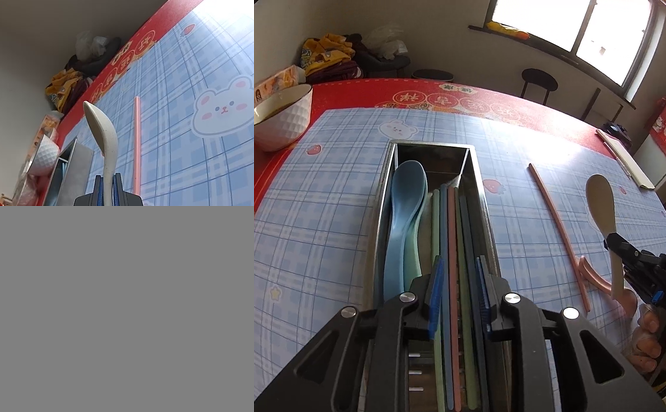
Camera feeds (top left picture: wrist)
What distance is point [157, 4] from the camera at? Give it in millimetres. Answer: 1062mm
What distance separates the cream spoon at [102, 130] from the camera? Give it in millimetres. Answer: 123mm
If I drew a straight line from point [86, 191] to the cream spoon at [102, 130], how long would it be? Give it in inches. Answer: 6.7in
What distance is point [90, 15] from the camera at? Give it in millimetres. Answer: 1167mm
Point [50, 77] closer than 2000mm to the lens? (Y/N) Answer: Y
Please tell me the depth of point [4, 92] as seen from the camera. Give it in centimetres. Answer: 94.8cm
